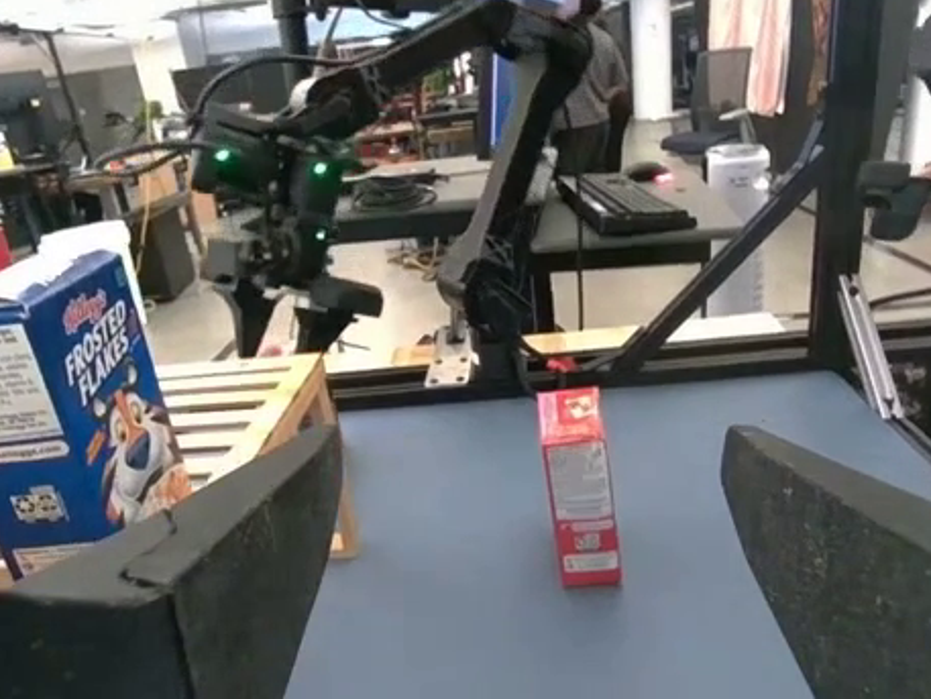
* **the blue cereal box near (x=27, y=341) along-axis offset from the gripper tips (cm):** 10.2
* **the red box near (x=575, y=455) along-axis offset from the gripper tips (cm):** 26.6
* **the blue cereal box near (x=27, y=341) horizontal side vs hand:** left
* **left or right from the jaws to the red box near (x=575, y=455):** right
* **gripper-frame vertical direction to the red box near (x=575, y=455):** down
